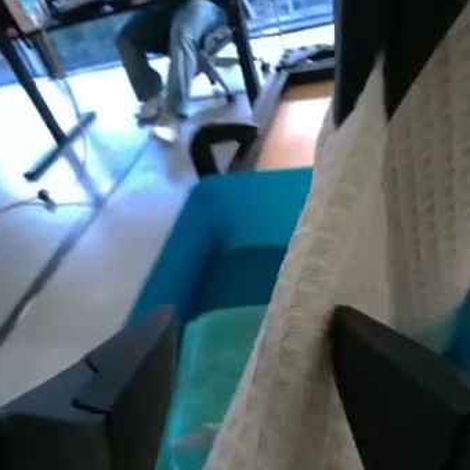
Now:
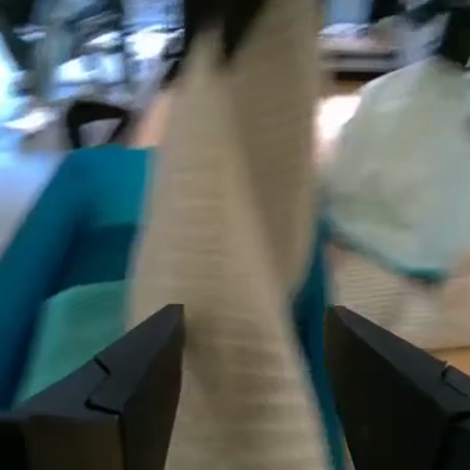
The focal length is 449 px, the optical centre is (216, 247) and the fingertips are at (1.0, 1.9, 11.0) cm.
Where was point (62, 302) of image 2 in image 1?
[202, 325]
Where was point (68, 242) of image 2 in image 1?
[204, 262]
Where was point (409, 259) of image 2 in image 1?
out of view
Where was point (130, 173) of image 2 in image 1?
[256, 195]
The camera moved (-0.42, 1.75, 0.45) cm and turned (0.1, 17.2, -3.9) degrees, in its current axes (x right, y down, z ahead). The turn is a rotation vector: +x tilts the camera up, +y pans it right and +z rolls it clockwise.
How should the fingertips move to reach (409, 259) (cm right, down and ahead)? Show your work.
In image 1: out of view, so can't triangulate
Estimated depth: about 32.6 cm
Right of the camera = (x - centre x) * depth / focal length = (409 - 216) * 32.6 / 449 = 14.0 cm
Down from the camera = (y - centre y) * depth / focal length = (259 - 247) * 32.6 / 449 = 0.9 cm
Offset = (right, down, depth) - fingertips = (14.0, 0.9, 32.6) - (1.0, 1.9, 11.0) = (13.0, -1.0, 21.6) cm
If I closed now, would that point be between the fingertips? no
